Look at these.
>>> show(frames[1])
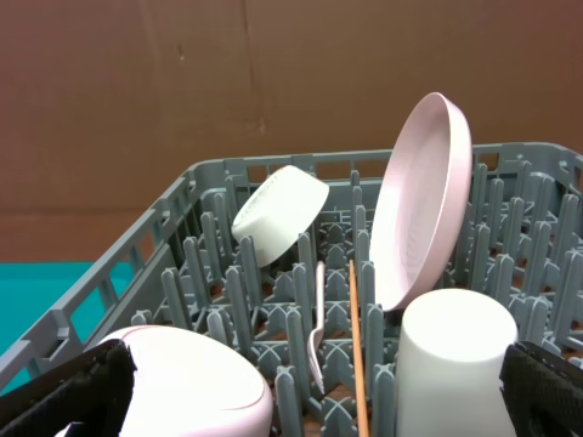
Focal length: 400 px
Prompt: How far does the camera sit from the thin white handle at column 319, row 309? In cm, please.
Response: 34.9 cm.

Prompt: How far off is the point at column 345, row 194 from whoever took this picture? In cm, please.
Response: 54.3 cm or so.

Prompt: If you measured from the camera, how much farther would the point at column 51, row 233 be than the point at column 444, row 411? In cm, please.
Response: The point at column 51, row 233 is 45.5 cm farther back.

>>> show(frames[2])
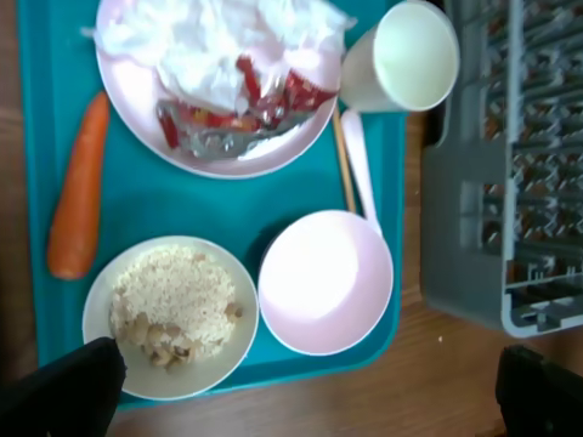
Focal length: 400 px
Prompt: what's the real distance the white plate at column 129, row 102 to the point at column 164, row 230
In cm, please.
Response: Roughly 10.0 cm in a straight line.

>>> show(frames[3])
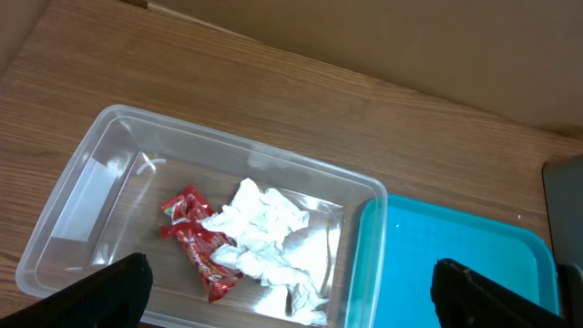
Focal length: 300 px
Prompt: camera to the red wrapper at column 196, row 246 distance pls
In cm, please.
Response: About 33.3 cm from the camera.

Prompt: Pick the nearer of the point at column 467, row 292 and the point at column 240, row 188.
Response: The point at column 467, row 292 is in front.

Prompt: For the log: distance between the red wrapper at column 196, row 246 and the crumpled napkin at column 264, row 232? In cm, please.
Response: Just about 8.2 cm.

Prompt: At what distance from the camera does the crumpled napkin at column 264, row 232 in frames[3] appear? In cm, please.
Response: Estimated at 37.1 cm.

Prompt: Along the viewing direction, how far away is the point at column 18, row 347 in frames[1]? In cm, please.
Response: About 24.3 cm.

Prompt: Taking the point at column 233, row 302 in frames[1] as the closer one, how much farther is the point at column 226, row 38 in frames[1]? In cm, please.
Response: 22.5 cm more distance.

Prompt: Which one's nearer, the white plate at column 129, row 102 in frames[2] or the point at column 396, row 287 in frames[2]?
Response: The white plate at column 129, row 102 in frames[2] sits closer.

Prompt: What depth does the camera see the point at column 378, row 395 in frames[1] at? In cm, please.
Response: I'd estimate 21.8 cm.

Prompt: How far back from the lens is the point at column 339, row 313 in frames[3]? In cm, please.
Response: Close to 36.7 cm.

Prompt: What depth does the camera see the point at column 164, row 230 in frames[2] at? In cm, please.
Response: 32.0 cm, roughly.

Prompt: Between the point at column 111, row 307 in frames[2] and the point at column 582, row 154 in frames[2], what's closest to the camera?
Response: That would be the point at column 111, row 307 in frames[2].

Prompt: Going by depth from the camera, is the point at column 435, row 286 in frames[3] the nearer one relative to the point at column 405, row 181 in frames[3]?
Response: yes

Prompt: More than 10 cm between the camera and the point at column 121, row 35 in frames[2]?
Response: yes

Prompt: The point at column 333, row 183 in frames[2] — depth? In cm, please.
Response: About 36.3 cm.

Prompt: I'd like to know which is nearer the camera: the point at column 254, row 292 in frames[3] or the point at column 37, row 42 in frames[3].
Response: Closer: the point at column 254, row 292 in frames[3]

